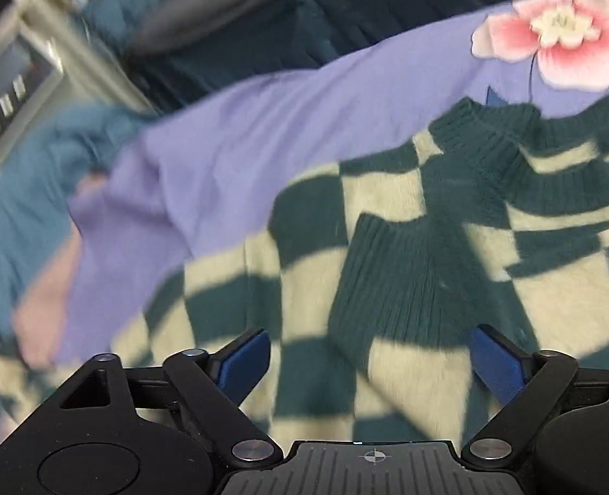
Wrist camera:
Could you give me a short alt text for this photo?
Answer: A black robot gripper with blue pads reaches over a green and cream checkered knit garment lying by purple fabric with a pink flower.
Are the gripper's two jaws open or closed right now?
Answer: The jaws are open, with a wide gap between their blue pads.
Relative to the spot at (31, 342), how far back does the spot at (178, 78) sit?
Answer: about 724mm
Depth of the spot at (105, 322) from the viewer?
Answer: about 341mm
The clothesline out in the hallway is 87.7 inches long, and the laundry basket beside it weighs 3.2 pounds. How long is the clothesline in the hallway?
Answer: The hallway clothesline is 87.7 inches long.
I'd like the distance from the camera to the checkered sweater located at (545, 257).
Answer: about 172mm
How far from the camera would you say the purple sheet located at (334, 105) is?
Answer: about 327mm
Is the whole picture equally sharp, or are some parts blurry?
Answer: No, it isn't equally sharp: the left side and background look noticeably blurry, while the gripper in front is clearer.
